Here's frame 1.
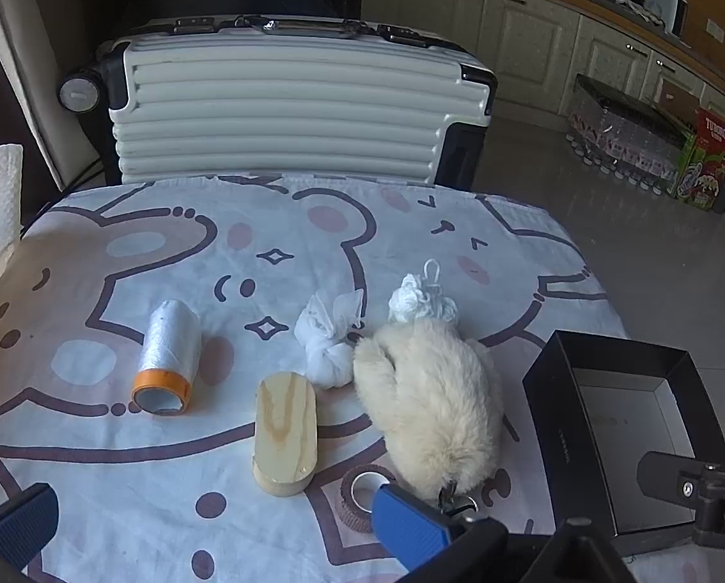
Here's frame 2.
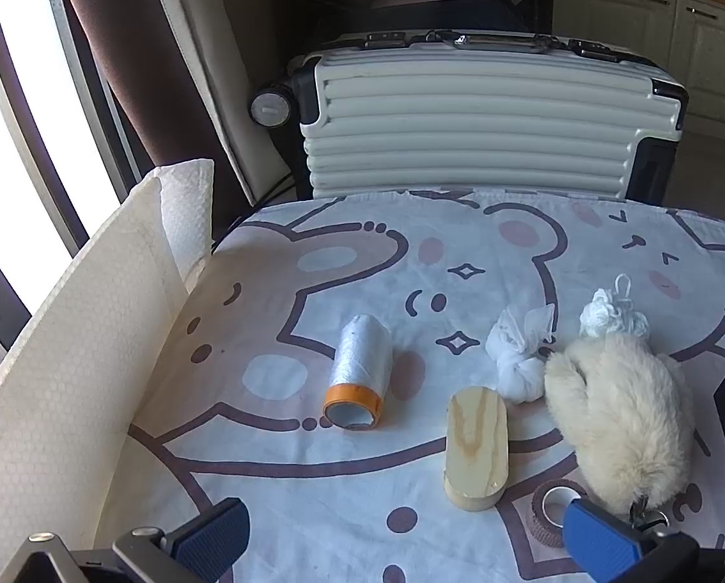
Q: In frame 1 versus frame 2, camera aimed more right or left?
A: right
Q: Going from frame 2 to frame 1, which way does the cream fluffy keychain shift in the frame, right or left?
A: left
